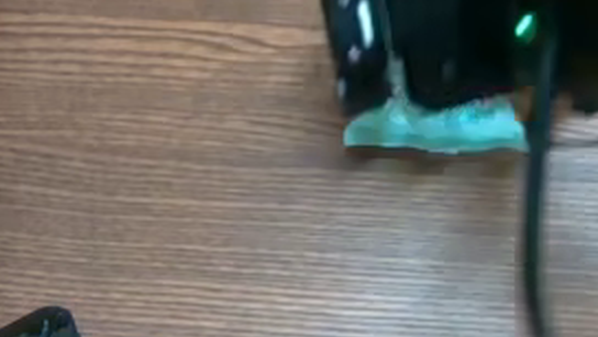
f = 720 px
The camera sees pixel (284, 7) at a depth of 39.1 centimeters.
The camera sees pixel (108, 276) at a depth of 36.0 centimeters.
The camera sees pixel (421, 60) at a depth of 24.8 centimeters.
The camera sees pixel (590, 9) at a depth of 17.5 centimeters.
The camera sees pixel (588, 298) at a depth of 32.0 centimeters.
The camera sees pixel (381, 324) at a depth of 33.3 centimeters.
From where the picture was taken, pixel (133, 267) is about 36.0 centimeters away.
